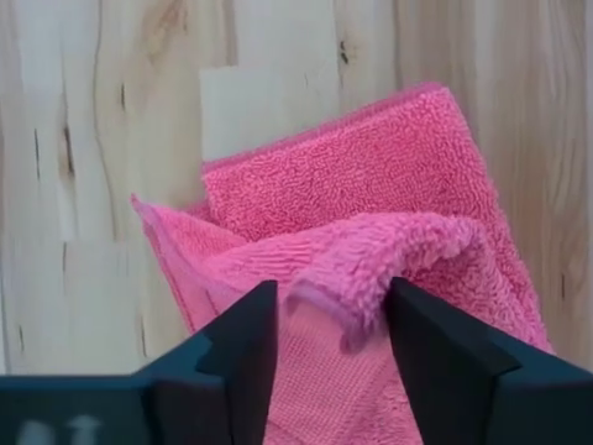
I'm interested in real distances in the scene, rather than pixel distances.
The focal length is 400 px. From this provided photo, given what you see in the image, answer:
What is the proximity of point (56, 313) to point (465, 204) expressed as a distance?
0.22 metres

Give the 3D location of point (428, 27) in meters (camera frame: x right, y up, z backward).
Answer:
(0.059, 0.088, -0.181)

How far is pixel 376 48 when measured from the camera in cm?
18.5

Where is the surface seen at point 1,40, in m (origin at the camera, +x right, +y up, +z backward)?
(-0.168, 0.104, -0.225)

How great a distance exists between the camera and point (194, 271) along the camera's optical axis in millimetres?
181

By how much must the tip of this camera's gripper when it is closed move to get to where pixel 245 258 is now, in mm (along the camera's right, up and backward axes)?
(-30, 6, -52)

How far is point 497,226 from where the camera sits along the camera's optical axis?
0.548 ft

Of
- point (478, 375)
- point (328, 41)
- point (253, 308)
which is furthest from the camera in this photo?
point (328, 41)

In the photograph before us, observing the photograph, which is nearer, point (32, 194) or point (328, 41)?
point (328, 41)

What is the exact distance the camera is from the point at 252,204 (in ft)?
0.62

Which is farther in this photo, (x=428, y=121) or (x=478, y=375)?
(x=428, y=121)

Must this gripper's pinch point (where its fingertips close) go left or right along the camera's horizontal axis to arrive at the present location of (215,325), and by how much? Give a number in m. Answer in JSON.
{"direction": "left", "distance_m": 0.025}

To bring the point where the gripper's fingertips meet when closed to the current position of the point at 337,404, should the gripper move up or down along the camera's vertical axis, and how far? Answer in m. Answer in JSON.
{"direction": "down", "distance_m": 0.058}

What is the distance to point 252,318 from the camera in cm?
8.0

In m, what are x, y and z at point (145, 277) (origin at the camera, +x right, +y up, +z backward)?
(-0.081, -0.029, -0.212)

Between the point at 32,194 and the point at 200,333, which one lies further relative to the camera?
the point at 32,194

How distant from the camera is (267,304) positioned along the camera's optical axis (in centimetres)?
8.8

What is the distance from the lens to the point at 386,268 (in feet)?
0.37

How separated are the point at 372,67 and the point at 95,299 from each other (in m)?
0.19

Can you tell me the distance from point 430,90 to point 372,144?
0.03 meters

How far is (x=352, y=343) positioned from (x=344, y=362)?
0.229 feet

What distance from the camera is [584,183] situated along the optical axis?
170mm

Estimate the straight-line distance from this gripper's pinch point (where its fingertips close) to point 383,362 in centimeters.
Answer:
7.1

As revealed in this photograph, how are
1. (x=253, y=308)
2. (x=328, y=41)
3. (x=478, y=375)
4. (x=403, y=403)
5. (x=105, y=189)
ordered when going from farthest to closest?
(x=105, y=189) > (x=328, y=41) > (x=403, y=403) > (x=253, y=308) > (x=478, y=375)

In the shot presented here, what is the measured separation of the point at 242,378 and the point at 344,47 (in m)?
0.17

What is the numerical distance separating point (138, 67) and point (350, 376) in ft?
0.61

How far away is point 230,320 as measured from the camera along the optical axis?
7.8cm
